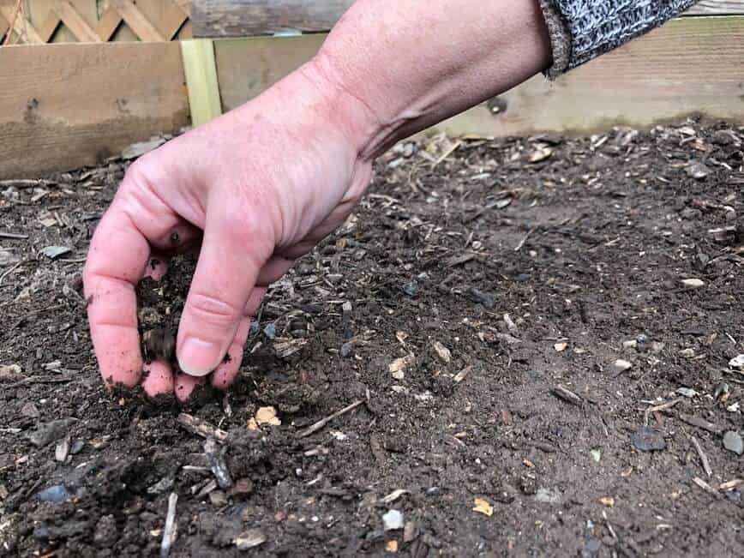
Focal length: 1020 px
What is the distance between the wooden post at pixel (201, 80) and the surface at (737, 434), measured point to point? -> That's roughly 775 mm.
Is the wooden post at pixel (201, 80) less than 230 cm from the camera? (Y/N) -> Y.
